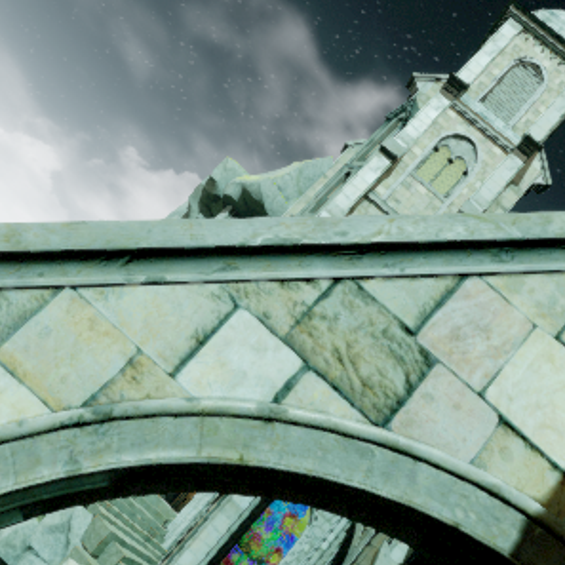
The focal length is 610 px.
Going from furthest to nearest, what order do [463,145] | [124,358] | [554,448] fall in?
[463,145] → [554,448] → [124,358]

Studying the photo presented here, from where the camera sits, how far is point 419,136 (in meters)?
27.1

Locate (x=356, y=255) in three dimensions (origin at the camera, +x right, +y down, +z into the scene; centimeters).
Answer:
(39, -13, 336)

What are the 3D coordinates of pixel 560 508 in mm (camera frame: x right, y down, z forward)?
(1424, 1176, 3143)

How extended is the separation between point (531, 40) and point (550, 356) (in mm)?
31106

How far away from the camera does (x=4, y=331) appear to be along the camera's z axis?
9.81 feet

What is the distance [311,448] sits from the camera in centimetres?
303

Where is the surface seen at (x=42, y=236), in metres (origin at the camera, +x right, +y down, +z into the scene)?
(-1.22, -0.22, 3.05)

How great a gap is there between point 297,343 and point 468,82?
2879 centimetres

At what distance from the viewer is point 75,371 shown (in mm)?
2982

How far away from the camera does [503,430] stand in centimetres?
323

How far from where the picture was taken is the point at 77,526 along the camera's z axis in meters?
17.2

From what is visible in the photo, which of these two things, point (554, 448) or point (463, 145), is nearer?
point (554, 448)

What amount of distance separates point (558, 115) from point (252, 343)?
3009 cm

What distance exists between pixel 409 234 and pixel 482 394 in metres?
0.94

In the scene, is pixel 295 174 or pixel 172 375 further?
pixel 295 174

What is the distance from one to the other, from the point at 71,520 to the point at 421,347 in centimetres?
1701

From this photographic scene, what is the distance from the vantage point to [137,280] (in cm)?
313

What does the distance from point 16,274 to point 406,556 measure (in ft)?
52.0

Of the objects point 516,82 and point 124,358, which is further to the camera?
point 516,82

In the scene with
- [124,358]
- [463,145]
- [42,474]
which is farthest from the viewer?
[463,145]

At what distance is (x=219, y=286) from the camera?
324cm

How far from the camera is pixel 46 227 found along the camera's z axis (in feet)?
10.1
